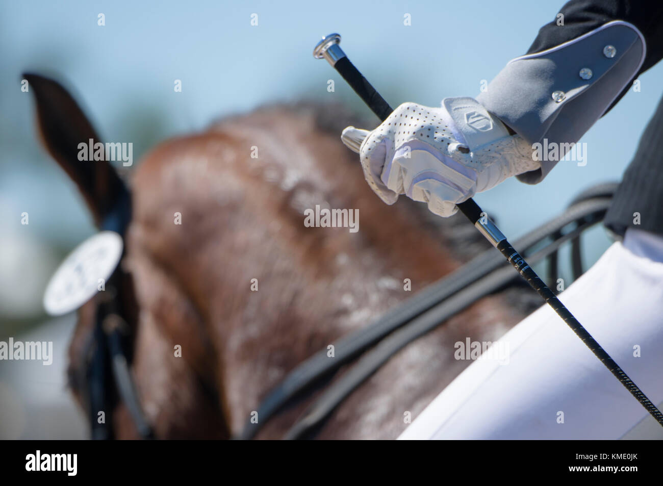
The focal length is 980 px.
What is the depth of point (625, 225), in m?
0.90
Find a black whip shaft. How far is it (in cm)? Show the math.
Location: (384, 113)
Edges: (337, 60), (478, 218)
Span in pixels = sqrt((478 - 337)^2 + (218 - 60)^2) = 212 px
True span ≈ 18.7 cm
Depth = focal length * true span / span in pixels = 980 * 18.7 / 212 = 86.4 cm
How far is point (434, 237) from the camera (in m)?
1.15
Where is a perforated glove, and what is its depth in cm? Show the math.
Location: (438, 153)
Edges: (349, 147), (532, 151)
Span in pixels = sqrt((532 - 349)^2 + (151 - 147)^2) = 183 px
True span ≈ 15.8 cm
Depth = focal length * true span / span in pixels = 980 * 15.8 / 183 = 84.6 cm
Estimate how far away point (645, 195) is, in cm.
88.3
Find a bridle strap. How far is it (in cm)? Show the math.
Location: (408, 314)
Edges: (240, 436), (614, 184)
Span in pixels = sqrt((614 - 240)^2 + (436 - 184)^2) = 451 px
True span ≈ 49.2 cm
Depth = focal length * true span / span in pixels = 980 * 49.2 / 451 = 106.9 cm
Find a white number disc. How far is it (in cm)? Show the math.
Location: (83, 273)
Edges: (47, 311), (118, 234)
Span in pixels = sqrt((118 - 47)^2 + (311 - 234)^2) = 105 px
True span ≈ 14.4 cm
Depth = focal length * true span / span in pixels = 980 * 14.4 / 105 = 134.4 cm
